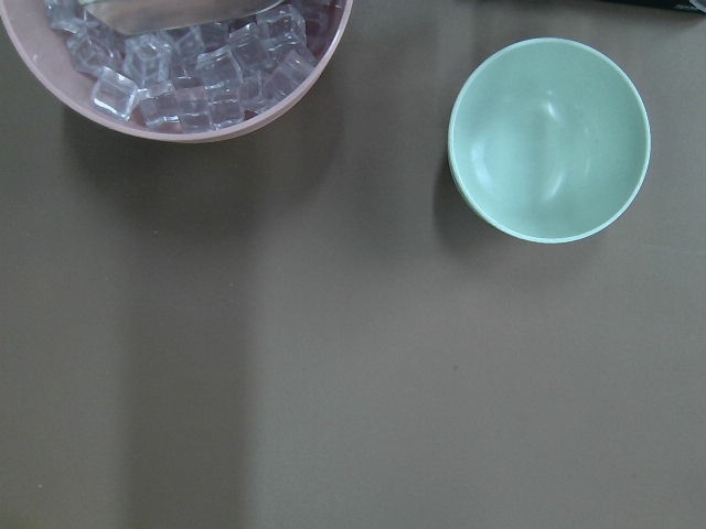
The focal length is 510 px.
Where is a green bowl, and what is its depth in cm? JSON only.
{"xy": [549, 126], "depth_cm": 38.1}
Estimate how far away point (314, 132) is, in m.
0.380
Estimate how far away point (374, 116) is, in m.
0.383
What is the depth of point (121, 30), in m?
0.310
